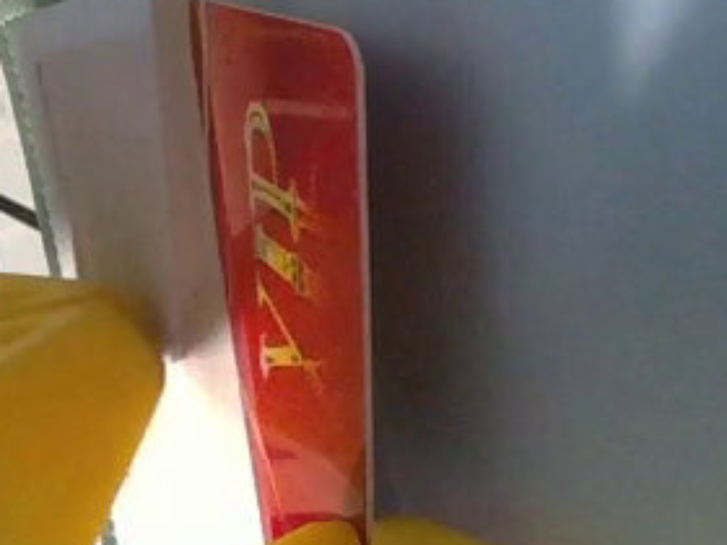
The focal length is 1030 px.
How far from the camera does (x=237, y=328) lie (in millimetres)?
109

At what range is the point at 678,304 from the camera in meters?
0.08

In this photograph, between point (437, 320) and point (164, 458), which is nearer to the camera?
point (437, 320)

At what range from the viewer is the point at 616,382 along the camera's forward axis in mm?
89

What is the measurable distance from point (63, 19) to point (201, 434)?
0.06m

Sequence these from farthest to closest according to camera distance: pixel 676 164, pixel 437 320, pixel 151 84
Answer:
pixel 151 84, pixel 437 320, pixel 676 164

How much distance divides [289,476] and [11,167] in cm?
12.4

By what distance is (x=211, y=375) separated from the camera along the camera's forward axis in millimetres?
135

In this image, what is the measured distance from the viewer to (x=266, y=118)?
0.09 m

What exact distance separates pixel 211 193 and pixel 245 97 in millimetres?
19

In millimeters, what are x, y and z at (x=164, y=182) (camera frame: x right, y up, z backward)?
(-25, 11, -128)

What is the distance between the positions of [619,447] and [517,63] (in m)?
0.03

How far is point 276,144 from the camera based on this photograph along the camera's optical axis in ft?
0.30

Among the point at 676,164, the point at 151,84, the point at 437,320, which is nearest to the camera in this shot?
the point at 676,164

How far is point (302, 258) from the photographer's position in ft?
0.30

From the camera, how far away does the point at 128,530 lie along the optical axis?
18.3cm

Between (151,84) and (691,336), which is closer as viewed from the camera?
(691,336)

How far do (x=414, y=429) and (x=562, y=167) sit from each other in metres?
0.04

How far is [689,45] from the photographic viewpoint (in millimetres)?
73

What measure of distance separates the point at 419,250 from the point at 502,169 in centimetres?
1.6

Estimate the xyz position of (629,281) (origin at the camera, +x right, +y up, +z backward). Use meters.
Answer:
(0.022, -0.001, -0.084)

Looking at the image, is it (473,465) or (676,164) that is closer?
(676,164)

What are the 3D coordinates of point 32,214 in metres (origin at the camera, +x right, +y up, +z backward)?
(-0.065, 0.012, -0.200)
